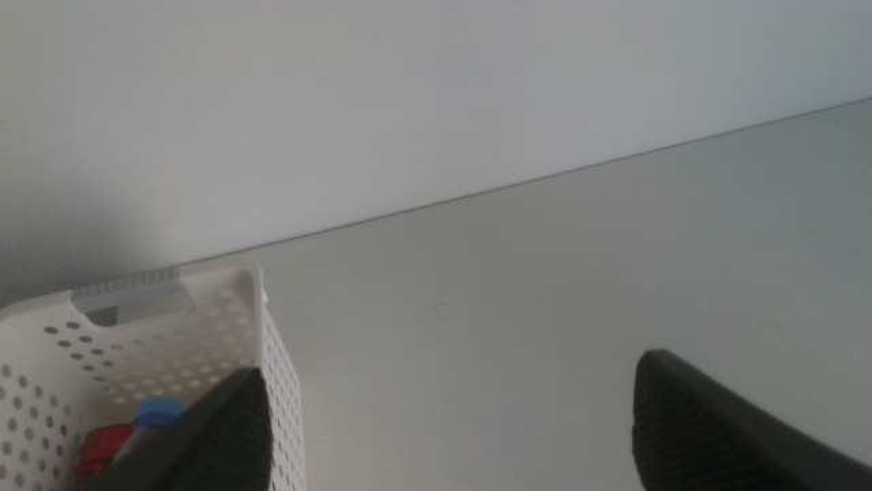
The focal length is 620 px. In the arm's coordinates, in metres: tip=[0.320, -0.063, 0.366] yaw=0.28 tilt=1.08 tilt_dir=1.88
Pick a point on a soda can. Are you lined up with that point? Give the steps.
Soda can: pixel (102, 446)
Where the gripper would land if lowered straight down: below the picture
Offset right in the picture ≈ -0.257 m
Offset up in the picture ≈ 0.129 m
Picture right, in the arm's axes = (cos(yaw), sin(yaw)) = (cos(0.28), sin(0.28)) = (0.961, 0.276)
Picture up, in the arm's axes = (-sin(yaw), cos(yaw)) = (-0.276, 0.961)
Move = offset right × picture right + offset up × picture up = -0.257 × (0.961, 0.276) + 0.129 × (-0.276, 0.961) = (-0.283, 0.053) m
Target = tip + move = (0.320, -0.063) + (-0.283, 0.053) = (0.037, -0.010) m
Length of the move = √((-0.283)² + 0.053²) = 0.288 m
Lined up (within 0.02 m)? 0.288 ≥ 0.02, so no
